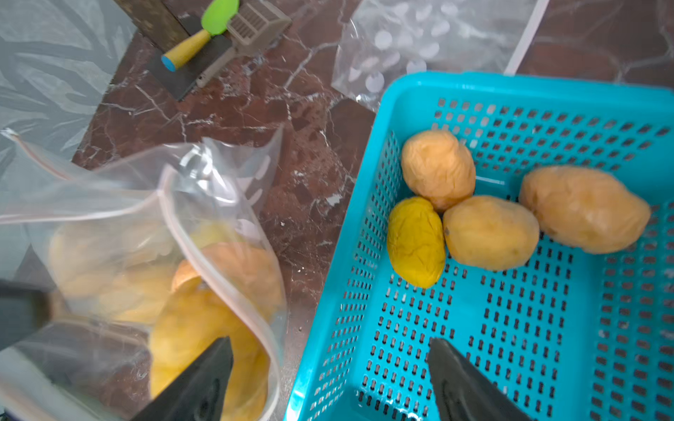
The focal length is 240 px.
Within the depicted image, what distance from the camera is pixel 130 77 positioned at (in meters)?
0.48

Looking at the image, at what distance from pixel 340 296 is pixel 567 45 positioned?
0.41 m

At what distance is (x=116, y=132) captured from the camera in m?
0.45

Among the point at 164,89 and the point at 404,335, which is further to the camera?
the point at 164,89

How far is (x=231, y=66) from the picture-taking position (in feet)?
1.40

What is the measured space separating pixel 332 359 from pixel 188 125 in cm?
42.0

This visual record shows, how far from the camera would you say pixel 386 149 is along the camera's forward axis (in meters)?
0.23

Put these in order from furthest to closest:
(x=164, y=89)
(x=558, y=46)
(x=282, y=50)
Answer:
1. (x=164, y=89)
2. (x=282, y=50)
3. (x=558, y=46)

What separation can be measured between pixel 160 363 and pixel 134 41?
678 millimetres

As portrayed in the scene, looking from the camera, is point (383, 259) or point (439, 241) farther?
point (383, 259)

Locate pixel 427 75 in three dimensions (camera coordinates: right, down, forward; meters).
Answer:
(0.083, -0.116, 0.223)

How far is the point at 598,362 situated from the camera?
21.6 centimetres

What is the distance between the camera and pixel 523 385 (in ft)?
0.76

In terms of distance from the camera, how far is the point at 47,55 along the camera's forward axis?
1.453ft

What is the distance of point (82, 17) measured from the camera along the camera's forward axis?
1.565ft

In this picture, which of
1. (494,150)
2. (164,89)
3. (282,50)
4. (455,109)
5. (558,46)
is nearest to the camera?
(455,109)

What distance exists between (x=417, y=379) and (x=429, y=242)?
135mm

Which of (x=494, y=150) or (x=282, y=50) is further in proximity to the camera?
(x=282, y=50)

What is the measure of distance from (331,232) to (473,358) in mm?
197

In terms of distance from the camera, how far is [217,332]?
0.12 m

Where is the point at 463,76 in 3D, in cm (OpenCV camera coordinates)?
(11.2, -11.1, 21.7)

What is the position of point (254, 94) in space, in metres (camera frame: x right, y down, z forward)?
(-0.140, -0.182, 0.398)

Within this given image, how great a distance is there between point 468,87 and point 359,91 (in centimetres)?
16.2
